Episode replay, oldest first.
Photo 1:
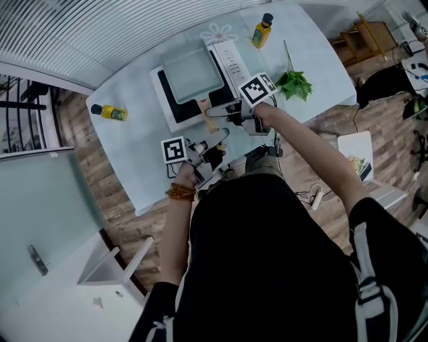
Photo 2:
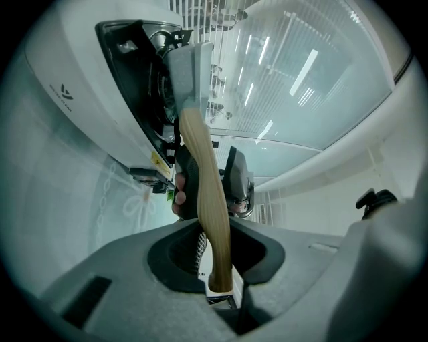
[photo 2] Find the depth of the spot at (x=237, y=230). Approximately 3.0 in.
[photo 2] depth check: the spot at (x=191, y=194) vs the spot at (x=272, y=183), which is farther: The spot at (x=272, y=183) lies farther out.
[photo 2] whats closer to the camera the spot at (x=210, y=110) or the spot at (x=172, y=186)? the spot at (x=172, y=186)
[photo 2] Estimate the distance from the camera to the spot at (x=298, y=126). I'd say 24.7 in.
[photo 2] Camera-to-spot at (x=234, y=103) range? I'd say 20.9 in.
